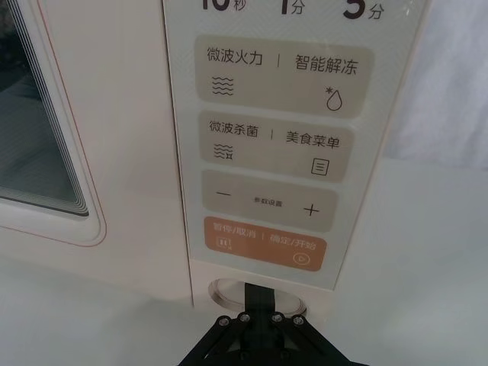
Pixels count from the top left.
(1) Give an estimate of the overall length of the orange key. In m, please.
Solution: Around 0.059 m long.
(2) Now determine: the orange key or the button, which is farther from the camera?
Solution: the button
